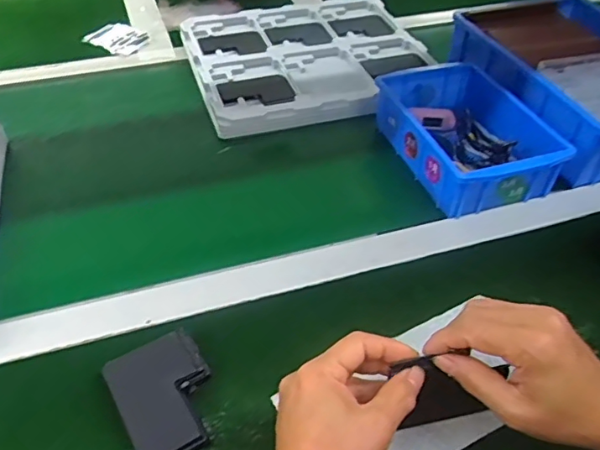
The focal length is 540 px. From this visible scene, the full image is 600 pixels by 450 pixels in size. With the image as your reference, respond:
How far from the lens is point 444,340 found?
1.136ft

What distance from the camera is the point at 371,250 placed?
53.9 centimetres

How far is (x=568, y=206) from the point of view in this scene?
60.2cm

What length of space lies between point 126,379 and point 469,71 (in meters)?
0.576

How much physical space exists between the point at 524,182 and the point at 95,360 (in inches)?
17.94

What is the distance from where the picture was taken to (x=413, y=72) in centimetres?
71.5

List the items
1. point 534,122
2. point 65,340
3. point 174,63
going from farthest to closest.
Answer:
point 174,63 → point 534,122 → point 65,340

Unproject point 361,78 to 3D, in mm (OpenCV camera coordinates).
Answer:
(86, -206, 761)

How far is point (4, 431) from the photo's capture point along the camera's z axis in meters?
0.384

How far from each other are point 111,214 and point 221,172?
0.141 m

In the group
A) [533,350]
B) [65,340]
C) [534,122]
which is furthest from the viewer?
[534,122]

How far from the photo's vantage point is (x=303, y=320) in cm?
46.8

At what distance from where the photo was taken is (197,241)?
0.686 metres

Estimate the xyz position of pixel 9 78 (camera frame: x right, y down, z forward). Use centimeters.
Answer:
(-39.8, -20.1, 74.4)

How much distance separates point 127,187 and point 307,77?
29.7cm

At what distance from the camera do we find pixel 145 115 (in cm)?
70.1

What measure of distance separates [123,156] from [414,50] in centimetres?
48.4

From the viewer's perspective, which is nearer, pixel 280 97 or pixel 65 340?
pixel 65 340

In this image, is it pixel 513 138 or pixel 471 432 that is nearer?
pixel 471 432

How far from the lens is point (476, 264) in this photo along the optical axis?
0.538 meters

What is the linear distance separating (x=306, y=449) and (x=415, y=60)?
0.672 m

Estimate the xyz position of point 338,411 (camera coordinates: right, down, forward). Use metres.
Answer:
(0.022, 0.107, 0.309)

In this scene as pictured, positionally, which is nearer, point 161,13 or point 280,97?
point 280,97
